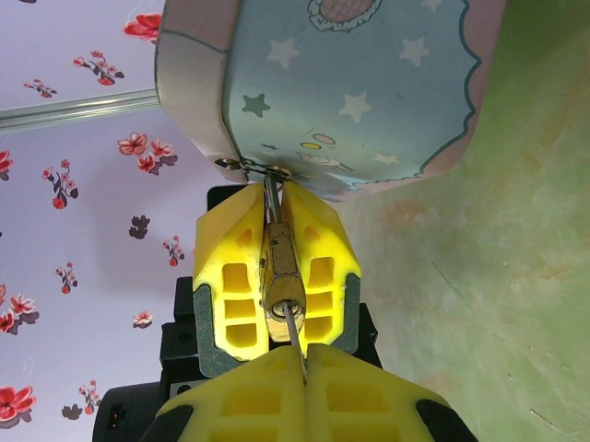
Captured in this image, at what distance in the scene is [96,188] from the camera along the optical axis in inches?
33.03

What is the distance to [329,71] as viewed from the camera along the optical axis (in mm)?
82

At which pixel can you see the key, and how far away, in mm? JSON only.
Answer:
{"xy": [293, 334], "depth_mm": 98}

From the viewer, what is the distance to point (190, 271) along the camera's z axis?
82.4cm

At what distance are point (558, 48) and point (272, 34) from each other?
9.3 centimetres

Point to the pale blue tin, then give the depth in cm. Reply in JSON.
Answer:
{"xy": [369, 102], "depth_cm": 8.5}

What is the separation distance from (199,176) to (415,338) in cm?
68.8

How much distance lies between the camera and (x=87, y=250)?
819 mm

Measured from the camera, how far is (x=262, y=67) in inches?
3.33

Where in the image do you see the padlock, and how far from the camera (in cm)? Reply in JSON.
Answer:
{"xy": [281, 271], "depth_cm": 10.3}

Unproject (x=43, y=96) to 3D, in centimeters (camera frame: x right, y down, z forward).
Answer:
(-56.7, -28.1, 79.3)

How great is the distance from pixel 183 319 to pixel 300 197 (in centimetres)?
9.5

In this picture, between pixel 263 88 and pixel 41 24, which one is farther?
pixel 41 24

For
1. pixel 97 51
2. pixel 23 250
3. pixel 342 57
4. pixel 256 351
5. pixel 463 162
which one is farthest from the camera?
pixel 23 250

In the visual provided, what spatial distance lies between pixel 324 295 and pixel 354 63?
83mm

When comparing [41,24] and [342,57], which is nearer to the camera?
[342,57]

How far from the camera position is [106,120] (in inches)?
33.82

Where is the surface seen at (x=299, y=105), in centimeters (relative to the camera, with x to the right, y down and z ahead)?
(0.0, -2.8, 8.7)

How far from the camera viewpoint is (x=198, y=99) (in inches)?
3.63

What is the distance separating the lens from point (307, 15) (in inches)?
3.10
